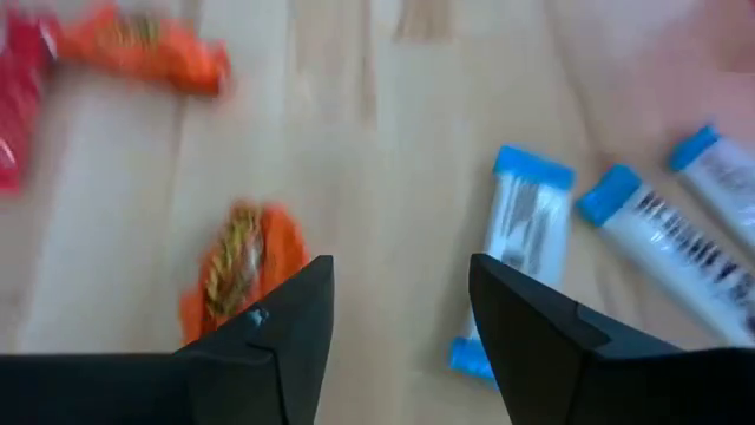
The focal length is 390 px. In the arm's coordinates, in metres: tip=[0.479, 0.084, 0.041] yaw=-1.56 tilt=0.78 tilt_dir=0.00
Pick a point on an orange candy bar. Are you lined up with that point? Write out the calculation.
Orange candy bar: at (137, 45)
Spot straight below the gripper: (401, 304)
Gap right in the picture ≈ -0.112 m
Gap up in the picture ≈ 0.103 m
Picture right, in the arm's axes = (cos(yaw), sin(yaw)) = (cos(-1.56), sin(-1.56)) = (0.011, -1.000)
Picture up, in the arm's axes = (-sin(yaw), cos(yaw)) = (1.000, 0.011)
Move = gap right × picture right + gap up × picture up = -0.112 × (0.011, -1.000) + 0.103 × (1.000, 0.011) = (0.102, 0.113) m
Goal = tip + move = (0.479, 0.084) + (0.102, 0.113) = (0.581, 0.197) m
Length of the move = √(0.102² + 0.113²) = 0.152 m
Lined up (within 0.02 m)? 0.152 ≥ 0.02, so no
